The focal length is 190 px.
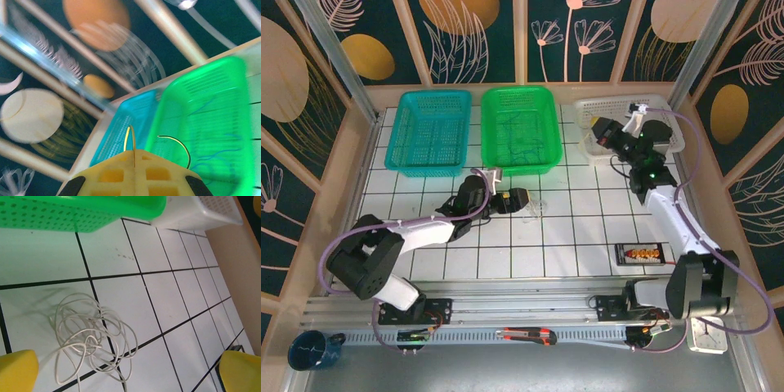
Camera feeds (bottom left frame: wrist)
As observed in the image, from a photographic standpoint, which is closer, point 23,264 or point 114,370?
point 23,264

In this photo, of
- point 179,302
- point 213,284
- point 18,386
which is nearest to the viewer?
point 18,386

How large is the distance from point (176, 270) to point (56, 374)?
30.1cm

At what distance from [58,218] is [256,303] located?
0.633 metres

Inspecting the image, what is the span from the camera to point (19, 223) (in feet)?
0.527

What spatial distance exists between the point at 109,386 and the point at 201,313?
27.4 cm

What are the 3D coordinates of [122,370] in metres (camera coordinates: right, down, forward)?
(-0.009, 0.089, 0.219)

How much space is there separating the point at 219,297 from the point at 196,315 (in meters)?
0.170

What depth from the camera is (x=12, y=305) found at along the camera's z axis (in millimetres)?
159

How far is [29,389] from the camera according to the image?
8.7 centimetres

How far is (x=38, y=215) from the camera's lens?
0.153m

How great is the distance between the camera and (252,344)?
61.0cm

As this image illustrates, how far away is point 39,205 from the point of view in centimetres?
13.6

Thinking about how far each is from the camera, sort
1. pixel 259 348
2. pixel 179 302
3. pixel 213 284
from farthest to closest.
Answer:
pixel 259 348 → pixel 213 284 → pixel 179 302

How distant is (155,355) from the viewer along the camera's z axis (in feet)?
0.867

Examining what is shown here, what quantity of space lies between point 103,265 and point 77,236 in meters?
0.049

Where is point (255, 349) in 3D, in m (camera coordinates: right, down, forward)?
(0.398, 0.176, 0.606)

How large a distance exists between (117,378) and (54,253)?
0.156 meters

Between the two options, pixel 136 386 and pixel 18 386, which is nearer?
pixel 18 386

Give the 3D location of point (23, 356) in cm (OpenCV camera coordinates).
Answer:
(-4.7, 2.8, 8.2)

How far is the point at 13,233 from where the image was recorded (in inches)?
7.05

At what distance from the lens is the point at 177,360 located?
0.297 m
